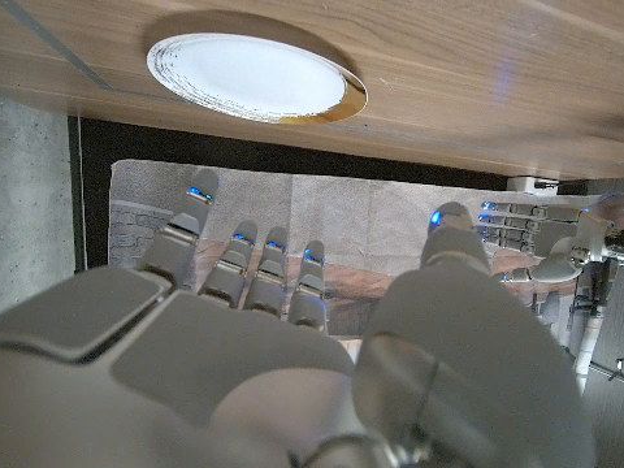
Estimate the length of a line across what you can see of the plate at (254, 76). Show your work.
True size ~ 24.7 cm
Edges: (145, 61), (367, 98)
Apparent size = sqrt((367 - 145)**2 + (98 - 61)**2) = 225 px
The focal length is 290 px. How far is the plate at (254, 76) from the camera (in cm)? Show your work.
Distance from the camera = focal length * true size / apparent size = 290 * 24.7 / 225 = 31.8 cm
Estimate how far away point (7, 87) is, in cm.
48.0
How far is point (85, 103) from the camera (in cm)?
53.5
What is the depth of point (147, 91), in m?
0.442
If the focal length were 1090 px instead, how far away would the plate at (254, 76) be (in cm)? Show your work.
Distance from the camera = focal length * true size / apparent size = 1090 * 24.7 / 225 = 119.7 cm
